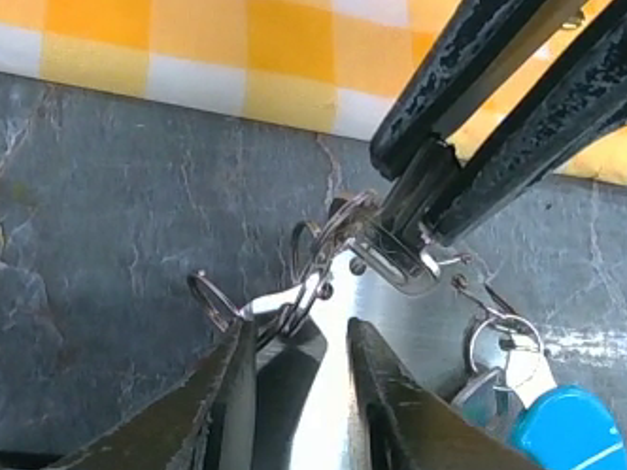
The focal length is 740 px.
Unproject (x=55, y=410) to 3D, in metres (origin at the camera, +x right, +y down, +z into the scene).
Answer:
(-0.059, 0.040, 0.167)

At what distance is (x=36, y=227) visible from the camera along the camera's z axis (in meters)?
0.177

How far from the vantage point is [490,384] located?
0.684ft

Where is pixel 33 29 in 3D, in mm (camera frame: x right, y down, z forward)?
(-69, -50, 181)

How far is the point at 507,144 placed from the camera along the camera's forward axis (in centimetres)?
9.1

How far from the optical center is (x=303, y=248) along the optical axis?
0.201 m

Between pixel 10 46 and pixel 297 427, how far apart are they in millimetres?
122

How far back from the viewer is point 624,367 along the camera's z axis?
23.0 cm

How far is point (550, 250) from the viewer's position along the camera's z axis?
0.761 ft

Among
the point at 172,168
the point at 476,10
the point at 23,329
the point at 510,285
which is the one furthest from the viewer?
the point at 510,285

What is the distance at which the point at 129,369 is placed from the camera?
0.176m

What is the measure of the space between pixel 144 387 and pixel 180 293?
0.98 inches

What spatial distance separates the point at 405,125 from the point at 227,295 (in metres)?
0.101

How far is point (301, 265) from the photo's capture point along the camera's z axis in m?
0.198

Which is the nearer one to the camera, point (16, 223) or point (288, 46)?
point (16, 223)

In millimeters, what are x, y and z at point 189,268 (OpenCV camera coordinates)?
(-31, 9, 188)

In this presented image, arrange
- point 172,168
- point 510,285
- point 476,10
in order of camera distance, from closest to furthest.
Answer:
point 476,10 < point 172,168 < point 510,285

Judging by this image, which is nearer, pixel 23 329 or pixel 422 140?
pixel 422 140

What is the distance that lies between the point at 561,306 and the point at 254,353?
0.113m

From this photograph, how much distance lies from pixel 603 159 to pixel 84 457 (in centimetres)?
20.0

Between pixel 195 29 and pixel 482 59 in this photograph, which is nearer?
pixel 482 59

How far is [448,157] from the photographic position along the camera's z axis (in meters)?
0.099

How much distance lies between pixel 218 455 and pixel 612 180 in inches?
7.30
